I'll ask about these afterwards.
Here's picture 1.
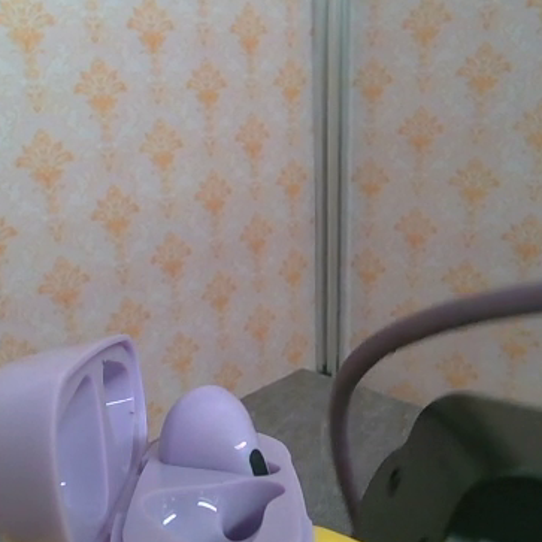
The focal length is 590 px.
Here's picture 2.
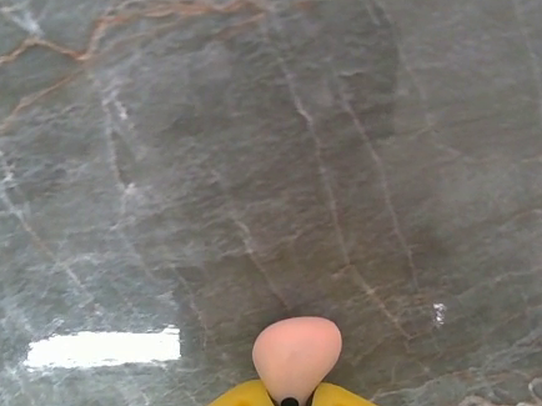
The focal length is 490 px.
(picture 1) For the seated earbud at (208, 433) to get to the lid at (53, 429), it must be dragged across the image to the left.
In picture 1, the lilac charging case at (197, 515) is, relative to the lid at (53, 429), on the right.
